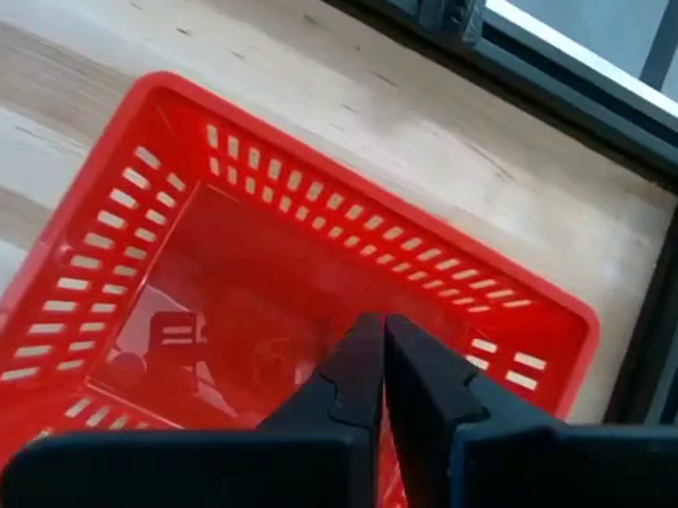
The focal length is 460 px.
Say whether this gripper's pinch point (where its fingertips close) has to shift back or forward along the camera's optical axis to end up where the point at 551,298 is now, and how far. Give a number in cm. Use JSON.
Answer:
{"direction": "forward", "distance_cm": 2.9}

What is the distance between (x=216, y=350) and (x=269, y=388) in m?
0.025

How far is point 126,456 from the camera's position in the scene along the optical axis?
35mm

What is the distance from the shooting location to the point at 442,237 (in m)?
0.134

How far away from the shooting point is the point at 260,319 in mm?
176

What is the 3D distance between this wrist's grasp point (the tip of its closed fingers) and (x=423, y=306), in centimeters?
8.1

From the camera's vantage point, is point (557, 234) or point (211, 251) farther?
point (557, 234)

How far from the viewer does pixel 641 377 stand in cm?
19.4

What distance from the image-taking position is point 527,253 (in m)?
0.201

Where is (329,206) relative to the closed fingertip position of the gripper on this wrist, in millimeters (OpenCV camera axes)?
(-14, -34, 41)

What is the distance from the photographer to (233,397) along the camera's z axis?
0.173 meters

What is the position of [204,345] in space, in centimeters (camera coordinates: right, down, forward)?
(-5.1, 3.4, 17.2)

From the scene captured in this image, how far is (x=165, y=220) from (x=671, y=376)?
211 mm

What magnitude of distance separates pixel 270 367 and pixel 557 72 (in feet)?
0.551

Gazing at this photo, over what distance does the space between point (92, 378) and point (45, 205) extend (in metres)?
0.066

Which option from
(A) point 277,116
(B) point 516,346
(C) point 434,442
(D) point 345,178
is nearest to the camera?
(C) point 434,442

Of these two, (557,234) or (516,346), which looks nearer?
(516,346)

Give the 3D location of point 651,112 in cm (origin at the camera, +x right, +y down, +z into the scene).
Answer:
(13.5, -6.1, 19.5)

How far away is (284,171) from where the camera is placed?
0.462 ft

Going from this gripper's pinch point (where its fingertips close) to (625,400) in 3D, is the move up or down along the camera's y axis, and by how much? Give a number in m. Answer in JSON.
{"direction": "down", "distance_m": 0.045}

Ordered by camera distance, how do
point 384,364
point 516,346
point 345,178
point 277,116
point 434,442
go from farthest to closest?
point 277,116
point 516,346
point 345,178
point 384,364
point 434,442

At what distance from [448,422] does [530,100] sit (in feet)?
0.588

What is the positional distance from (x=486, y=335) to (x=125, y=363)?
0.137 meters

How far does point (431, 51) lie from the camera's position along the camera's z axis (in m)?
0.195

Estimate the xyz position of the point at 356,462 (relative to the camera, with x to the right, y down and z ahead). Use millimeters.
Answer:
(1, 16, 35)

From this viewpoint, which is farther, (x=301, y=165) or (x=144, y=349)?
(x=144, y=349)

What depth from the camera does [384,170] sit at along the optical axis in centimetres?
19.2
